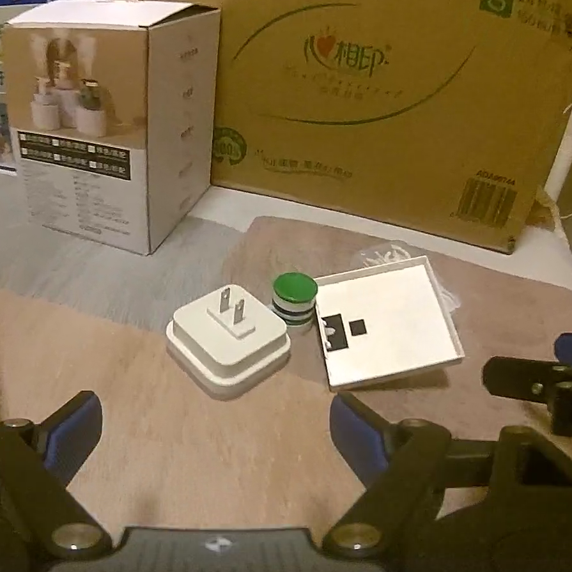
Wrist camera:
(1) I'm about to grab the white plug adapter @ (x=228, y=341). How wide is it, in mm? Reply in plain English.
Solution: Edge to edge, the white plug adapter @ (x=228, y=341) spans 62 millimeters.
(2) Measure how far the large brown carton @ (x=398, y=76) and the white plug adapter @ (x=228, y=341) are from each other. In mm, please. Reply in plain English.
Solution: The real-world distance between the large brown carton @ (x=398, y=76) and the white plug adapter @ (x=228, y=341) is approximately 263 millimeters.
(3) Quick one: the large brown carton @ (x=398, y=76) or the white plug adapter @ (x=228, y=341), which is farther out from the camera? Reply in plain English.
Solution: Of the white plug adapter @ (x=228, y=341) and the large brown carton @ (x=398, y=76), the one sitting further away is the large brown carton.
